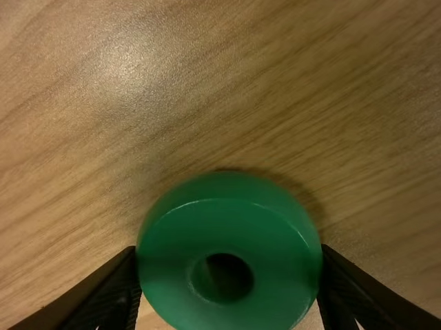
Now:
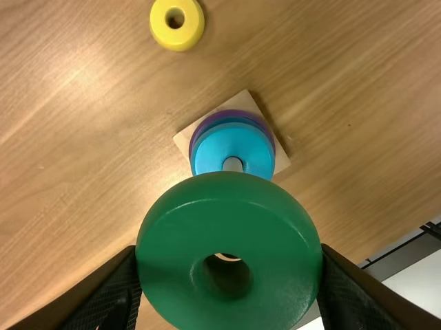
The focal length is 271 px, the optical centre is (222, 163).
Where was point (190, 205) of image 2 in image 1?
moved
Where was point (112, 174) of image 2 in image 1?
out of view
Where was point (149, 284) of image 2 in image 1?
on the gripper
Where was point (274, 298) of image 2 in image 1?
moved
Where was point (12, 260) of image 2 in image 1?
out of view
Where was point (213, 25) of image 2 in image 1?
out of view
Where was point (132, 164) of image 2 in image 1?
out of view
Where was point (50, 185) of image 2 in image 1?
out of view
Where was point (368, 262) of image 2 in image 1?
out of view
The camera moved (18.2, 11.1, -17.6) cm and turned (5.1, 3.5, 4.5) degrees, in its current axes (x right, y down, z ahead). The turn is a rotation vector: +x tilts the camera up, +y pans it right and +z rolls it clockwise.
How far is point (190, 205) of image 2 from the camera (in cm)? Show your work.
Match in image 1: it moved, so can't triangulate
Depth by eye ≈ 7.1 cm
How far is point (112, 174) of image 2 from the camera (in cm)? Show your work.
Match in image 1: out of view, so can't triangulate
Depth by eye ≈ 28.7 cm
